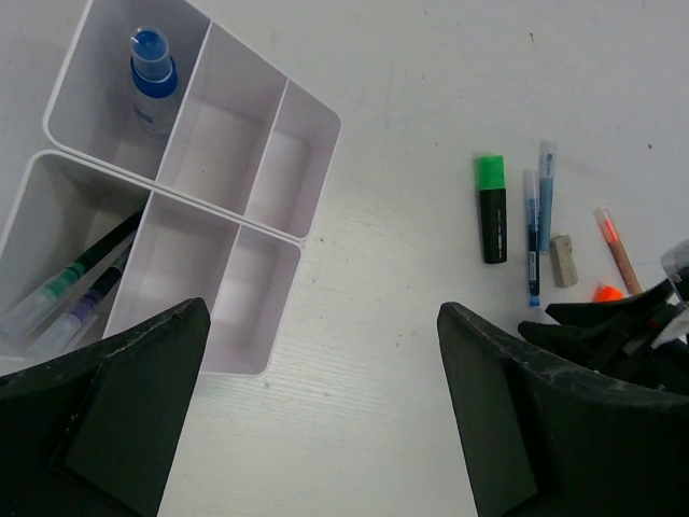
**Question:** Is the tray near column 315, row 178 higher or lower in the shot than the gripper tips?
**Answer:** The tray near column 315, row 178 is higher in the shot.

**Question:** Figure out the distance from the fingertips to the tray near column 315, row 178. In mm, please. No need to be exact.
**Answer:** Close to 190 mm.

